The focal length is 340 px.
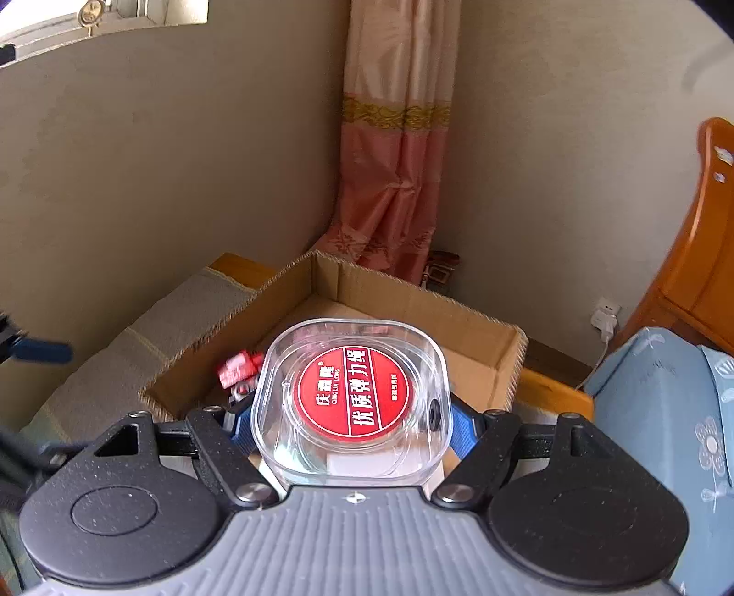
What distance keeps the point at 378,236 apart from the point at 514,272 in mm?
508

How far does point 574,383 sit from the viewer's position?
41.16 inches

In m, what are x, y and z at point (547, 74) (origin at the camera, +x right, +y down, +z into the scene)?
(0.500, -0.626, 0.615)

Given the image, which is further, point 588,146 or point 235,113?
point 588,146

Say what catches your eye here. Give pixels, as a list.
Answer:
- clear plastic case (351,404)

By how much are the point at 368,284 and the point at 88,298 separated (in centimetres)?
37.2

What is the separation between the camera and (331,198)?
844mm

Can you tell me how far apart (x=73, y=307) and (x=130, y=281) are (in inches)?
3.89

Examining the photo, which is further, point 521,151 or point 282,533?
point 521,151

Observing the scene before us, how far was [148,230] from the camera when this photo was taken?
41.3cm

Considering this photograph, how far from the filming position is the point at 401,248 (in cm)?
85.5

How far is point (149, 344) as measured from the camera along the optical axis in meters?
0.35

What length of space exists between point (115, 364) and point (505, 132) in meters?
0.99

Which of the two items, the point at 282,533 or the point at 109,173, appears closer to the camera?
the point at 282,533

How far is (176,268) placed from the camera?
19.35 inches

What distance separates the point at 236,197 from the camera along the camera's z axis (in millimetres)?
548

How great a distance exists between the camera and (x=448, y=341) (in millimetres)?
366

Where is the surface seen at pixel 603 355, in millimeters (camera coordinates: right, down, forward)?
(749, 123, 827)
